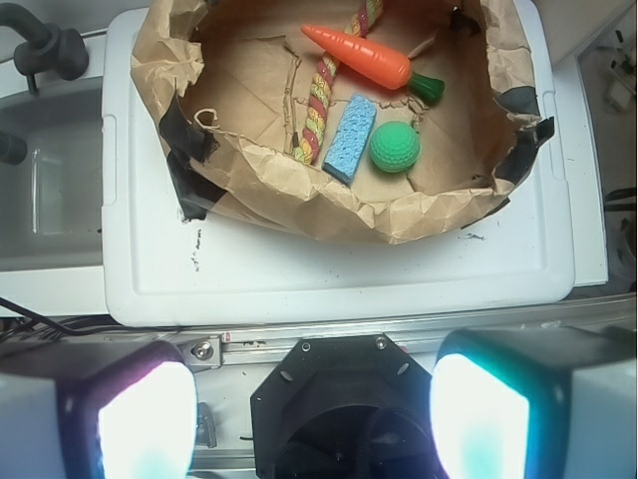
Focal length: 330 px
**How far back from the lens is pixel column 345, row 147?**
Around 26.3 centimeters.

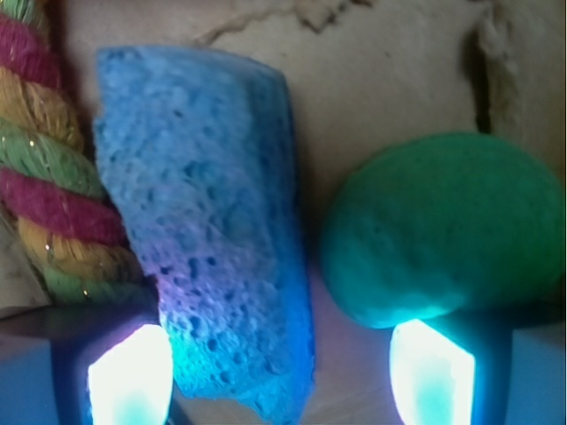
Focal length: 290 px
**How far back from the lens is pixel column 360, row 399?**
Around 7.6 centimeters.

